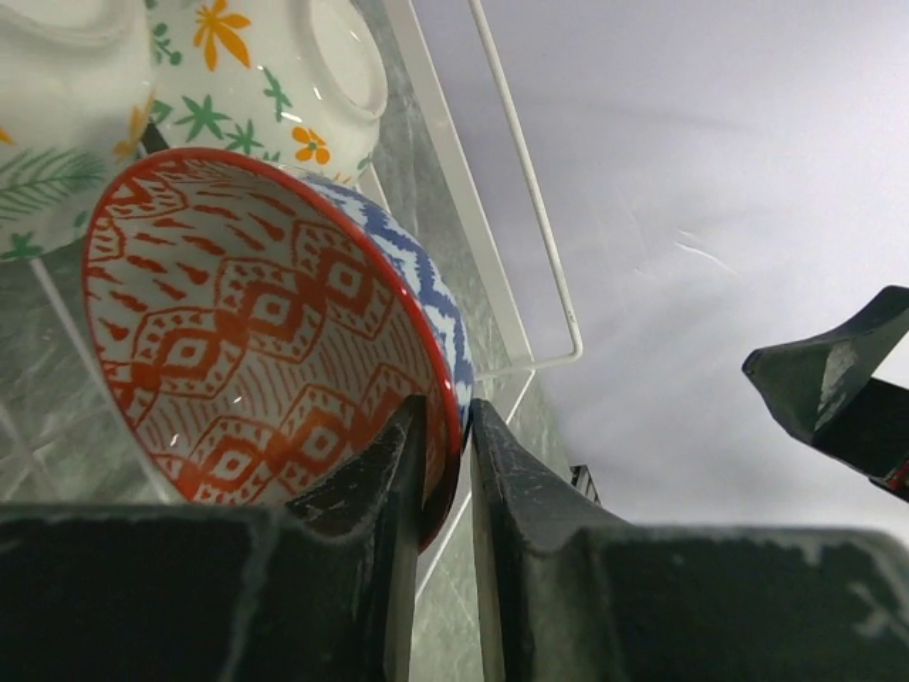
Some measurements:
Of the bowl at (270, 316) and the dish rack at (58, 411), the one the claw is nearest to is the bowl.
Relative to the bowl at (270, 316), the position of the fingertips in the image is lower.
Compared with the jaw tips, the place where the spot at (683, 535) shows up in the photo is lower.
